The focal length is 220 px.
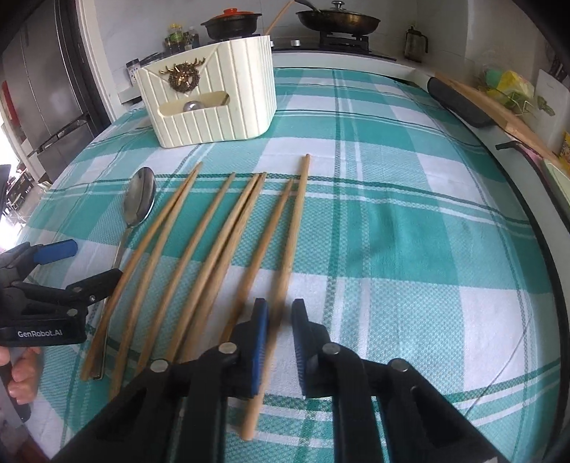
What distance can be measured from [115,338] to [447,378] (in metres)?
0.22

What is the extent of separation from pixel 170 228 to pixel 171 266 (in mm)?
37

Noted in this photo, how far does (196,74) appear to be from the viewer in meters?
0.18

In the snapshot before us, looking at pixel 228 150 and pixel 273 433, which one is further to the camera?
pixel 228 150

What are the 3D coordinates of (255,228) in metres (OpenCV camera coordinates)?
(-0.022, -0.002, 0.166)

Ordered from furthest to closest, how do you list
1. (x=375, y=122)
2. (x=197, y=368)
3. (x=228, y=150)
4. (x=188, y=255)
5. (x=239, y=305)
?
(x=375, y=122), (x=228, y=150), (x=188, y=255), (x=239, y=305), (x=197, y=368)

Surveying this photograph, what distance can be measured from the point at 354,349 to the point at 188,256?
0.12 meters

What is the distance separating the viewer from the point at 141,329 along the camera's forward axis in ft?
0.39

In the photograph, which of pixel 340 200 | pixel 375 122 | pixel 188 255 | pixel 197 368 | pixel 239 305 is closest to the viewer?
pixel 197 368

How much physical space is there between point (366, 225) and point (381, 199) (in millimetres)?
36

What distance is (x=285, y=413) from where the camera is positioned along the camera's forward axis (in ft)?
0.29

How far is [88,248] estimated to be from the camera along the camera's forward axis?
0.544ft

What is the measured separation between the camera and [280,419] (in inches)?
3.36

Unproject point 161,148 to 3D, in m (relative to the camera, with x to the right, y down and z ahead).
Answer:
(-0.177, -0.123, 0.272)

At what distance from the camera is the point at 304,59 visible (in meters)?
0.50

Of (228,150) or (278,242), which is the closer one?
(278,242)

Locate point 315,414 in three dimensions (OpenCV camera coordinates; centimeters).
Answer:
(1.7, 9.4, 8.6)

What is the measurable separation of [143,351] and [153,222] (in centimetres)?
11.5

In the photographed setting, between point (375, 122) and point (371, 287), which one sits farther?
point (375, 122)

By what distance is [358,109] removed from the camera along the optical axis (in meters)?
0.31

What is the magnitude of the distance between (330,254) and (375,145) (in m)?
0.16

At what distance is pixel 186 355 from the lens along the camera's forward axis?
10.6 cm

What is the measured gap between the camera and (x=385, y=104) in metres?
0.34
